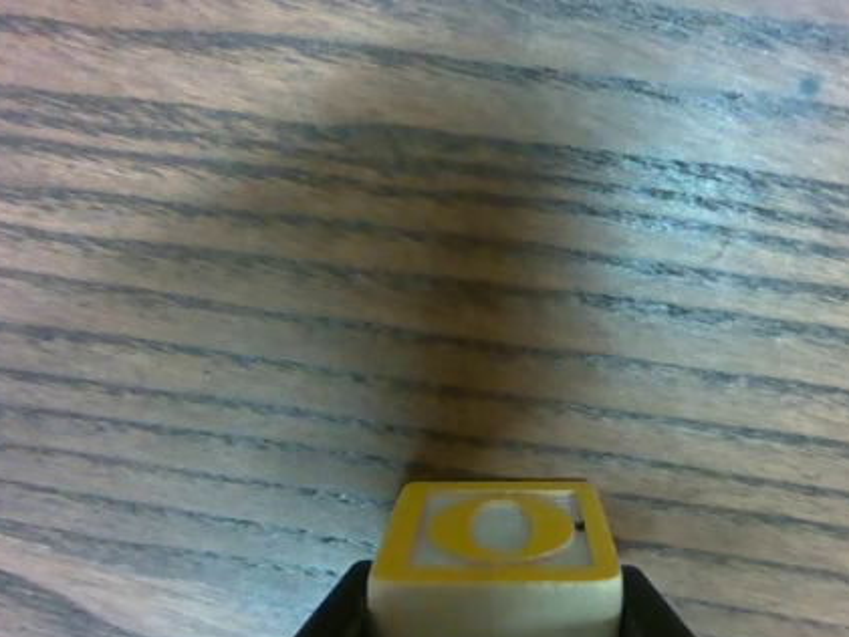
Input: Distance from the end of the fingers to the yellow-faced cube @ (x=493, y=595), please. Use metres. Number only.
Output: 0.021
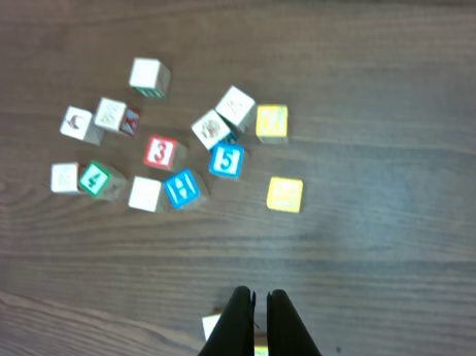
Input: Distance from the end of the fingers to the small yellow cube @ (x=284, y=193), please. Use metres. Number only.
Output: 0.219
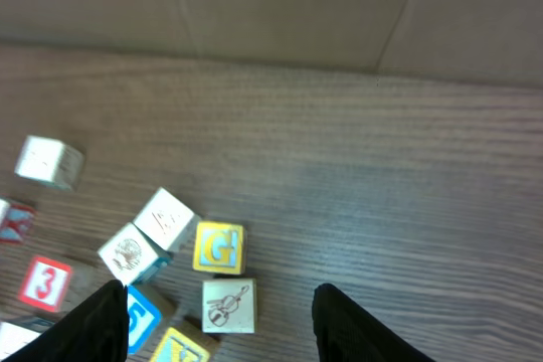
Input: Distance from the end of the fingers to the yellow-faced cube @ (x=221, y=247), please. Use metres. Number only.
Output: 0.108
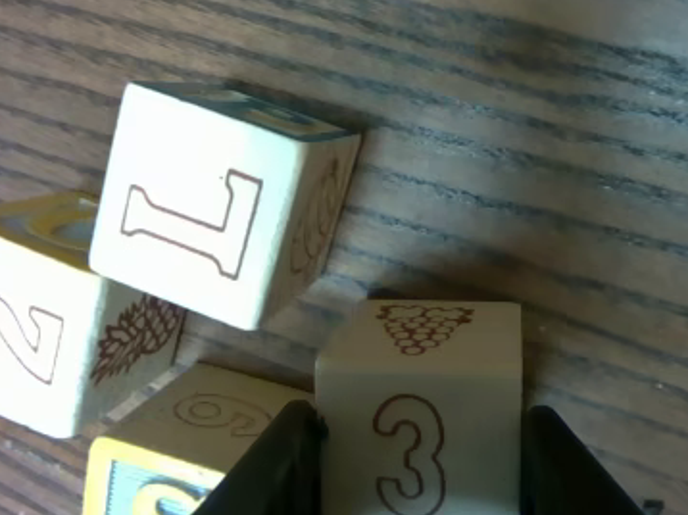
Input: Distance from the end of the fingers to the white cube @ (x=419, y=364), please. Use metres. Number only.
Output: 0.014
